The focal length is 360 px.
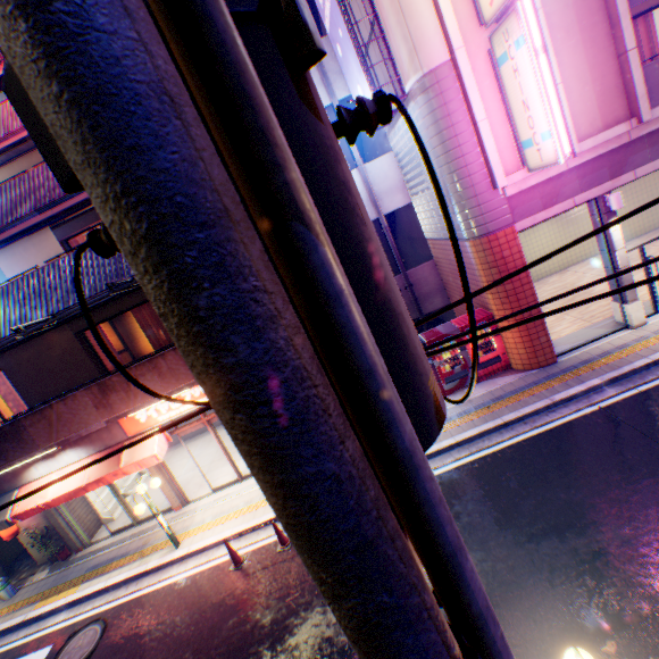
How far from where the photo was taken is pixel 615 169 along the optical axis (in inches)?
386

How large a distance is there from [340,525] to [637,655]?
7114mm

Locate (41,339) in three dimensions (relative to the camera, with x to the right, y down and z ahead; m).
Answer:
(-8.71, 0.28, 11.13)

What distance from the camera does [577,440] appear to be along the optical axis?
8440 mm

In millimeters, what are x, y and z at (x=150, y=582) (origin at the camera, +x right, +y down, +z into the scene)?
(-5027, 7097, 10458)

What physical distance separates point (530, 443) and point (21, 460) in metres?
14.0

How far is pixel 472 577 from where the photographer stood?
0.93 meters

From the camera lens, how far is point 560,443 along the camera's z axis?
28.1 ft

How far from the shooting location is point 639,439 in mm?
7771

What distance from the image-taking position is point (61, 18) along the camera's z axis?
0.44 meters

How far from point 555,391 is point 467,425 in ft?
8.34

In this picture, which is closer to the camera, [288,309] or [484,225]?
[288,309]

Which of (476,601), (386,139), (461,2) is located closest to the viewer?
(476,601)

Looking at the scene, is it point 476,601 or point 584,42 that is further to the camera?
point 584,42

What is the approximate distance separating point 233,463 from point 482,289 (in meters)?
12.1

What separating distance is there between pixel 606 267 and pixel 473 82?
22.5 ft

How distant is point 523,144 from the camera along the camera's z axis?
909cm

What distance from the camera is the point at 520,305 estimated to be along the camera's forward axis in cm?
1070

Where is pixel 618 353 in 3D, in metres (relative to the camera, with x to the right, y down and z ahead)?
(8.21, 0.68, 10.22)

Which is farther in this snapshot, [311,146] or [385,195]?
[385,195]

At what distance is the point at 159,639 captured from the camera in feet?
28.1

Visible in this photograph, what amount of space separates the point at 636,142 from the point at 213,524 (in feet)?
53.5

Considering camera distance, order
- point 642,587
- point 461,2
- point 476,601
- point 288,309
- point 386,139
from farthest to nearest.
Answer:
point 386,139, point 461,2, point 642,587, point 476,601, point 288,309
